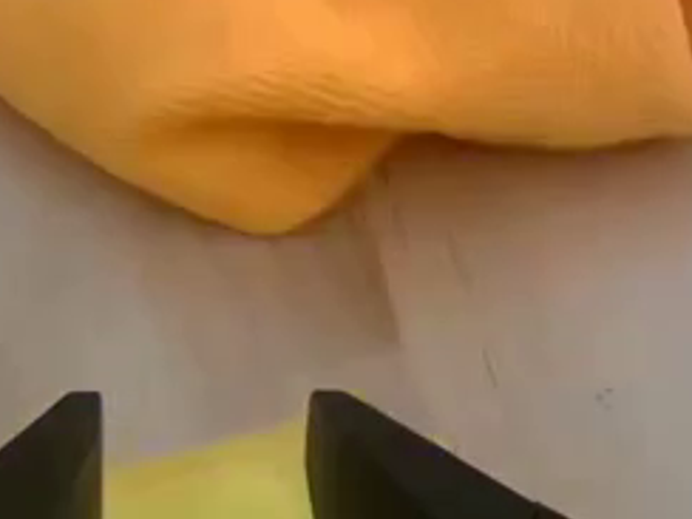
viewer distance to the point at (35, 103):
18.9 centimeters
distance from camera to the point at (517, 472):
17.5 centimeters
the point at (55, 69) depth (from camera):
18.2 centimeters
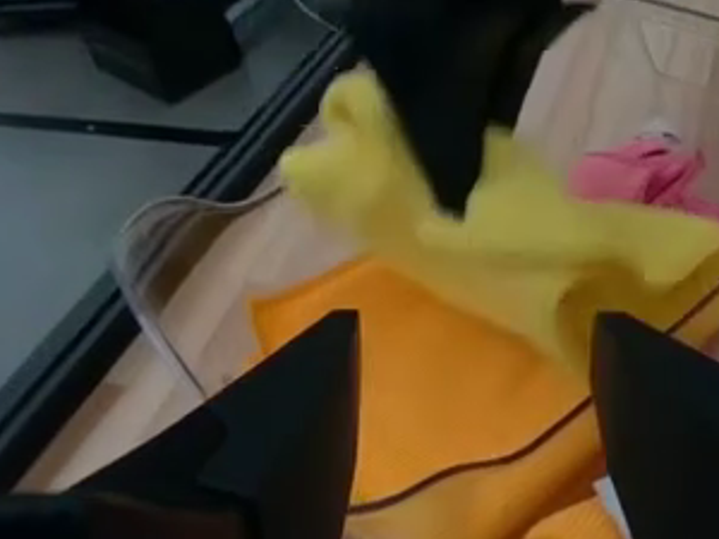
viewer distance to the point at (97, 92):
259.1 centimeters
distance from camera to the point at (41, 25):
293.4 centimeters
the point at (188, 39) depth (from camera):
234.4 centimeters
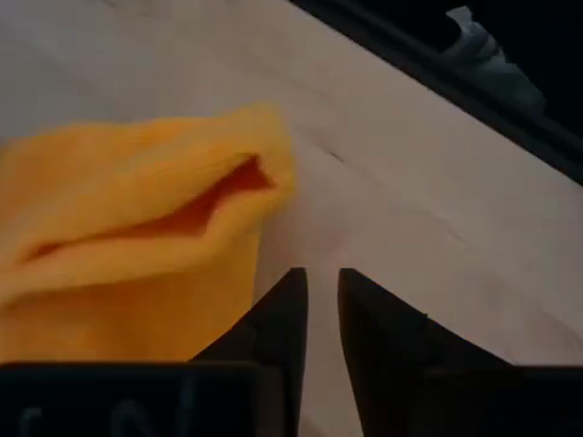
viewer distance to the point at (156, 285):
15.0 centimeters
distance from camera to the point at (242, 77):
20.1 centimeters
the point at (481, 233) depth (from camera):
17.0 centimeters
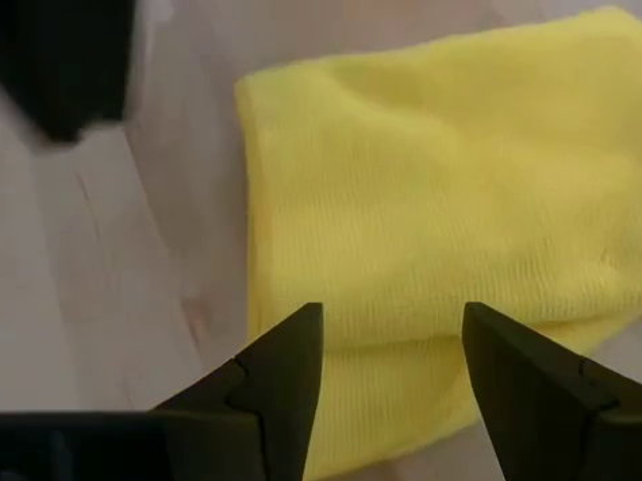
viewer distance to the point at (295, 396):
7.5 centimeters
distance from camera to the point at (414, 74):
16.8 centimeters
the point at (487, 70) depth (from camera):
16.3 centimeters
